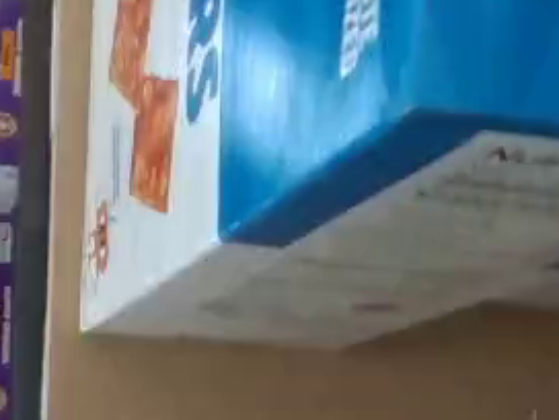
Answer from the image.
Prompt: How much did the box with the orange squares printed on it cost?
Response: I can't tell what the box cost from this photo.

Prompt: From where this photo was taken, how far away is the surface at (500, 301)?
Response: About 379 mm from the camera.

Prompt: Along the viewing direction, how far away is the surface at (442, 388)?
Response: 365 mm or so.

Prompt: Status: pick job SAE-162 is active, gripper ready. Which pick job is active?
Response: The active pick job is SAE-162.

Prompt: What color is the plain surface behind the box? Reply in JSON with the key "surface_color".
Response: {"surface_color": "brown"}

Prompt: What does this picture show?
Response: It shows a slightly blurry close-up of a blue and white printed box with orange squares pictured on it, against a plain brown surface, with a strip of purple at the left edge.

